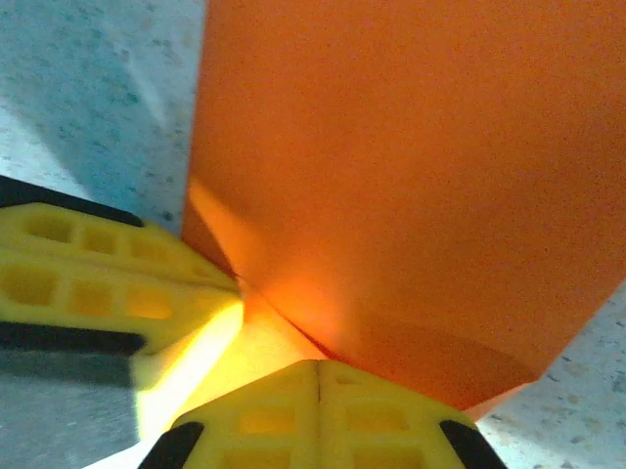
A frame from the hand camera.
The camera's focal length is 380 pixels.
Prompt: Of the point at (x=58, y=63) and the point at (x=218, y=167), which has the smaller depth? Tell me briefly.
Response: The point at (x=218, y=167), by the look of it.

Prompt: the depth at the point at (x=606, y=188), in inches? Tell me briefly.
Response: Approximately 2.5 inches.

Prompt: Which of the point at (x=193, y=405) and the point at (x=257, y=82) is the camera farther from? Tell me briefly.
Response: The point at (x=193, y=405) lies farther out.

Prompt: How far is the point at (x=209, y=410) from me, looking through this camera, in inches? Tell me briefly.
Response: Around 2.6 inches.

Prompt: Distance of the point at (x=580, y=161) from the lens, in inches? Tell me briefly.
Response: That's 2.6 inches.

